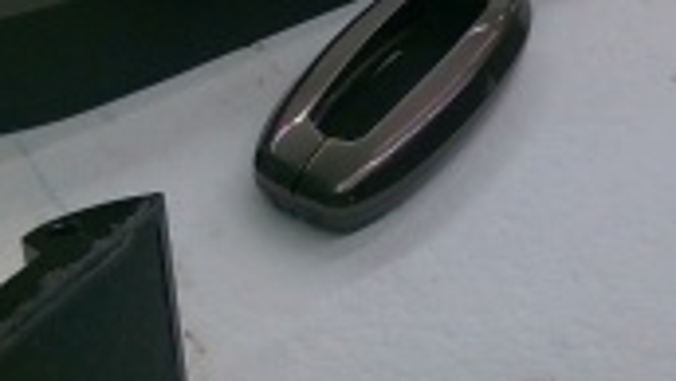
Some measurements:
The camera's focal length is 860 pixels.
point <174, 13> depth estimate: 8 inches
point <626, 225> depth estimate: 7 inches
less depth (point <571, 296> vs the tray at pixel <139, 13>): point <571, 296>
range to the black fob at pixel <402, 92>: 8 inches
depth order point <13, 367> vs point <501, 296> - farther: point <501, 296>
sensor-to-point <426, 210> distance: 8 inches
sensor-to-point <630, 115> distance: 8 inches
distance point <174, 13> to point <426, 210>: 3 inches
